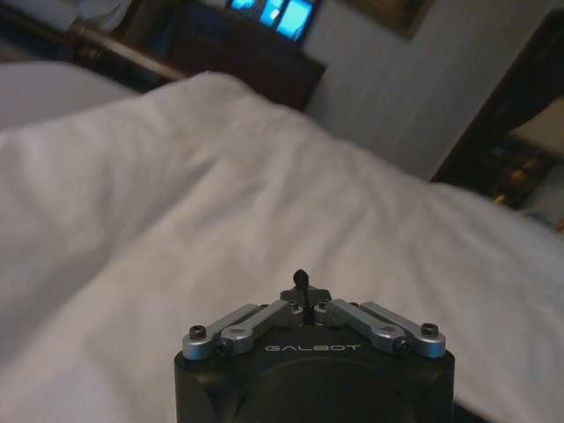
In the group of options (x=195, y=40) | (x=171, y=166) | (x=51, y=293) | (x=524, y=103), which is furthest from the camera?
(x=524, y=103)

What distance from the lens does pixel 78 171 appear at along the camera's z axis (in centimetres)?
30.2

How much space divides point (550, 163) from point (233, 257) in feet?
8.878

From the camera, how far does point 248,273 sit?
0.341 meters

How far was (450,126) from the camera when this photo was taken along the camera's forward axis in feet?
10.936

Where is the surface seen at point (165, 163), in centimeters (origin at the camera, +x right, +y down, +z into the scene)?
(-13.7, -6.1, 40.1)

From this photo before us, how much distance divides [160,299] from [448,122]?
3.614m

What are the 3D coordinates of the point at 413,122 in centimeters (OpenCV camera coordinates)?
(124.1, -90.0, 331.2)

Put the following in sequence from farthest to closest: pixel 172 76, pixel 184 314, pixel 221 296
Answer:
pixel 172 76 → pixel 221 296 → pixel 184 314

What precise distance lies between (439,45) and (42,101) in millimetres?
3178

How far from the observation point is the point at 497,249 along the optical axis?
0.867 meters

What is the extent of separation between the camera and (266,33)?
2.544m

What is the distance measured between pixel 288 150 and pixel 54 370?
2.147 feet

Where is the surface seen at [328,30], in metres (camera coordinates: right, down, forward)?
(0.381, -1.595, 2.968)

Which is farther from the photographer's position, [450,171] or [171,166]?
[450,171]

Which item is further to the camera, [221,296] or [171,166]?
[171,166]

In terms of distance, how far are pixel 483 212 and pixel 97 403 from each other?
53.36 inches

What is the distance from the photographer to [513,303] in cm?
59.5

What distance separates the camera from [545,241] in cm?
103.9

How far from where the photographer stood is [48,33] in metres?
2.315

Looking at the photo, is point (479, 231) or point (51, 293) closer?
point (51, 293)

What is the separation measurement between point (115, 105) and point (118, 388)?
449 millimetres

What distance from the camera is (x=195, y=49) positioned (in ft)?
8.459
